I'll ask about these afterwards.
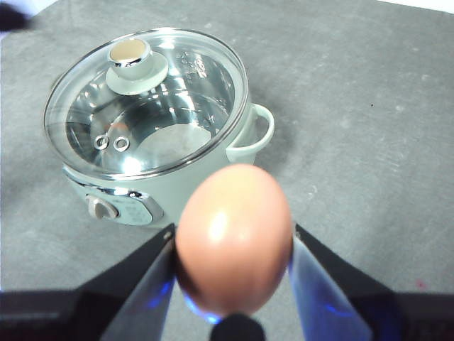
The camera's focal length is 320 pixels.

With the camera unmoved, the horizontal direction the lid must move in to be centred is right.
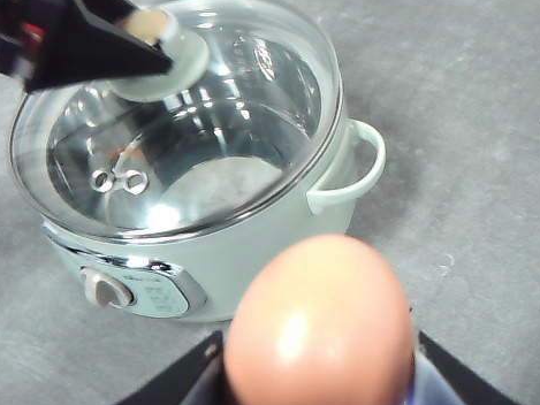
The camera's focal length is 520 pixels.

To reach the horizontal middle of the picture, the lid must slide right.
